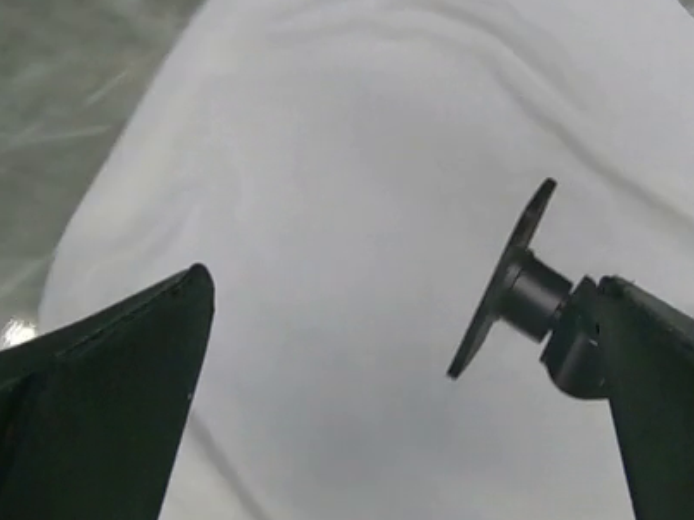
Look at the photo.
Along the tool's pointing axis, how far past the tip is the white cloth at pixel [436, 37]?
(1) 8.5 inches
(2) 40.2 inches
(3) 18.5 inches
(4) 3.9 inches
1
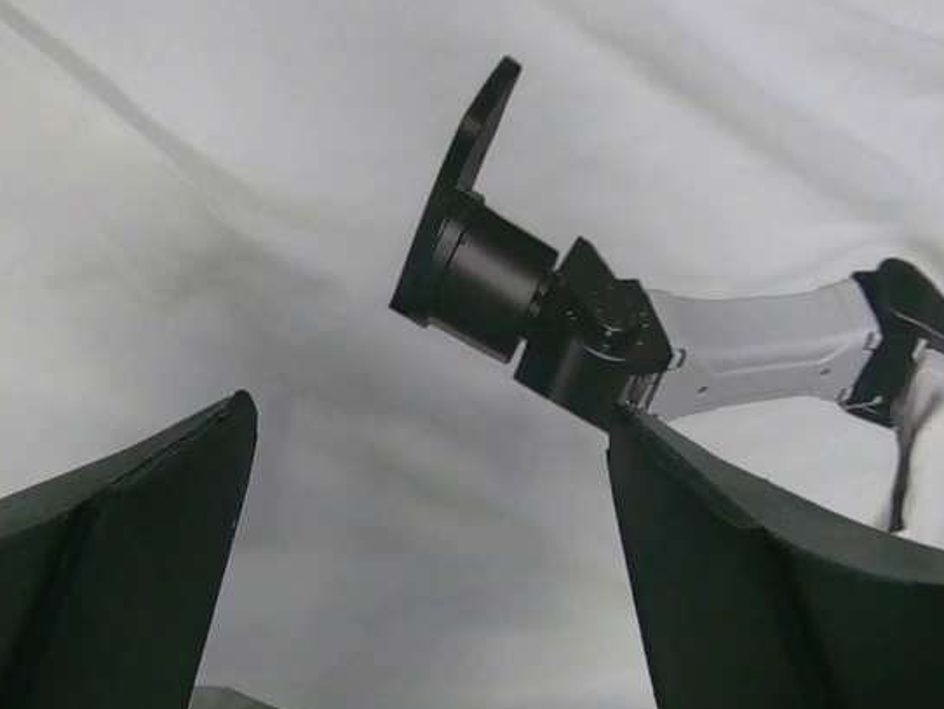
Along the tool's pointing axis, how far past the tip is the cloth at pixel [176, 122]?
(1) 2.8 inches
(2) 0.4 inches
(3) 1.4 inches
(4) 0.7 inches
1
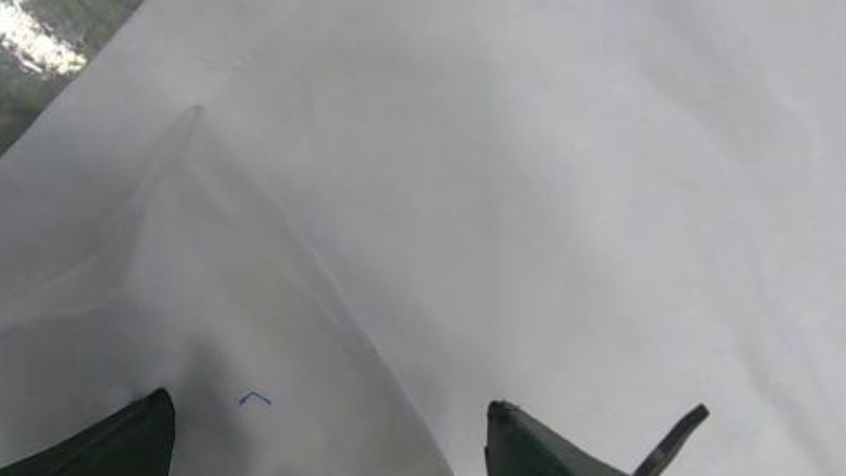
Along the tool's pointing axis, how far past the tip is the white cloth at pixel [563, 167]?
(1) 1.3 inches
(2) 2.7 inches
2
